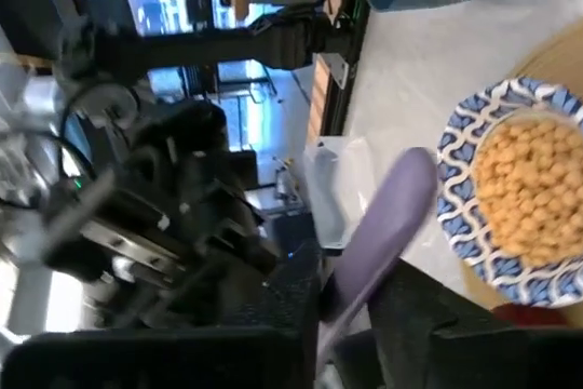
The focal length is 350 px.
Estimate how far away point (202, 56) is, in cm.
49.8
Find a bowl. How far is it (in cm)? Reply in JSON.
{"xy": [553, 285], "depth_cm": 26.8}
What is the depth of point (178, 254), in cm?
18.4
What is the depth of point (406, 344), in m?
0.069
